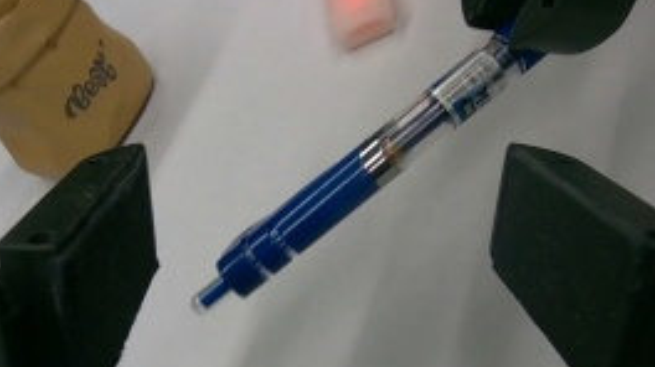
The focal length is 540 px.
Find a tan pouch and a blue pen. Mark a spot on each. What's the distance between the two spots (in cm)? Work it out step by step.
Tan pouch: pixel (58, 88), depth ≈ 23.9 cm
Blue pen: pixel (465, 88), depth ≈ 12.2 cm
Gap across the image ≈ 14.4 cm
Depth gap = 23.9 - 12.2 = 11.7 cm
Straight-line distance = sqrt(gap across the image^2 + depth gap^2) = sqrt(14.4^2 + 11.7^2) = 18.6 cm
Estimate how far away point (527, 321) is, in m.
0.14
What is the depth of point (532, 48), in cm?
11.4
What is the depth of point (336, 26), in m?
0.22
